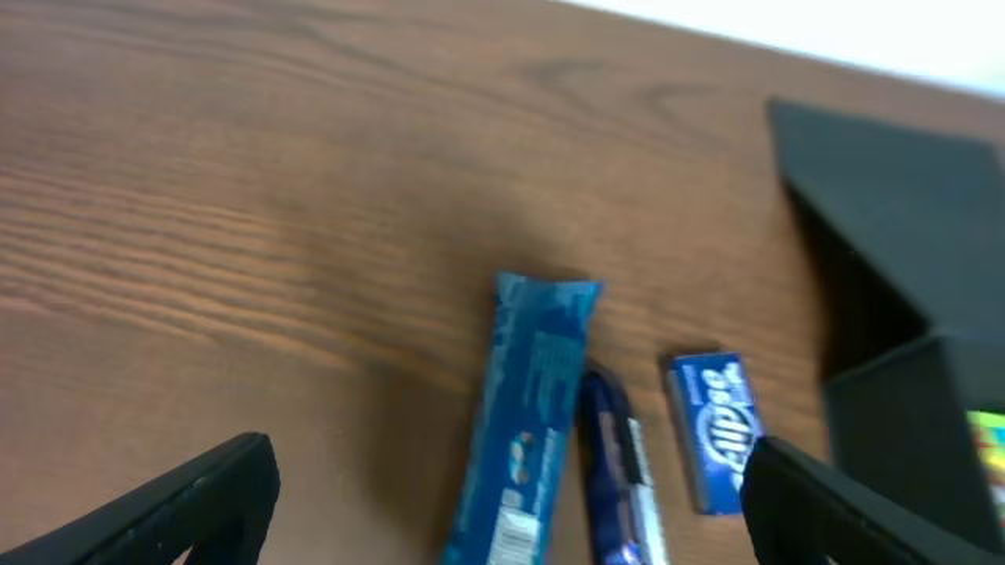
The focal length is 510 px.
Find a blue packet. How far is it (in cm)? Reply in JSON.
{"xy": [542, 308], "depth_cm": 25.2}
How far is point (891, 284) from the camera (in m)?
0.251
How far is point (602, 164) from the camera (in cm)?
35.0
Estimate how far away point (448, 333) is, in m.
0.277
